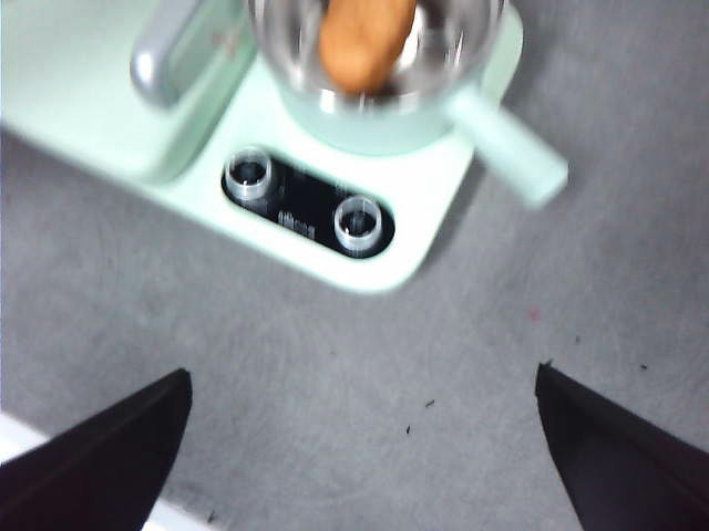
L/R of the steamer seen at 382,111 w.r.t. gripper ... right
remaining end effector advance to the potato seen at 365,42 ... 22 centimetres
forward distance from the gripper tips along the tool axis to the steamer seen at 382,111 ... 20 centimetres
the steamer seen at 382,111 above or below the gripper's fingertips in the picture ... above
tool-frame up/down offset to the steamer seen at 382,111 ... 5 centimetres up
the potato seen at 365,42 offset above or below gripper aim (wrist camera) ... 9 centimetres up
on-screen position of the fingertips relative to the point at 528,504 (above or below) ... above
